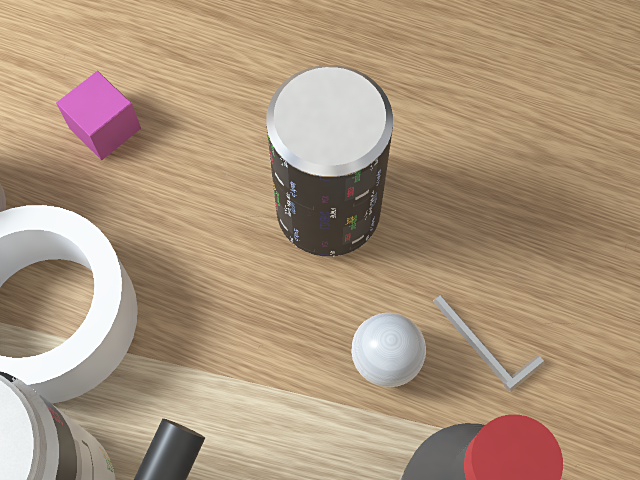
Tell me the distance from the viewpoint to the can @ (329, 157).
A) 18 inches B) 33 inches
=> A
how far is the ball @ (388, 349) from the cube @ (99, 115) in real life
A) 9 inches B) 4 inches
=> A
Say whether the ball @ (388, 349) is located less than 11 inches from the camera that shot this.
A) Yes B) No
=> B
